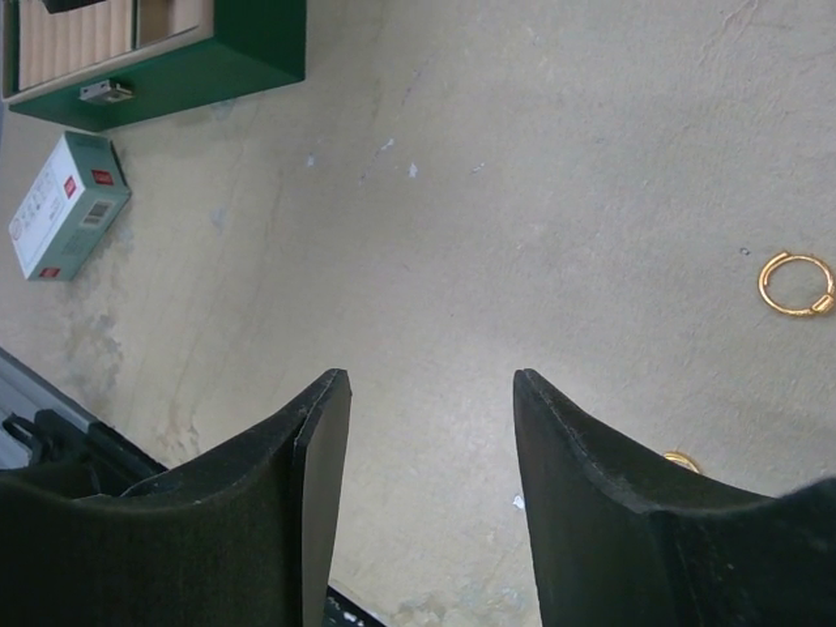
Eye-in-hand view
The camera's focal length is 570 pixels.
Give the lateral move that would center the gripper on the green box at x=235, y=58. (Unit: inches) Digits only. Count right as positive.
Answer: -4.1
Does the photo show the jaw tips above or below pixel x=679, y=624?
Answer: above
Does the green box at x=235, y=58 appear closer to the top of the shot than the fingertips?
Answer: yes
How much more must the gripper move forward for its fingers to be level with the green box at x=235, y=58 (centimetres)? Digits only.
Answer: 21.1
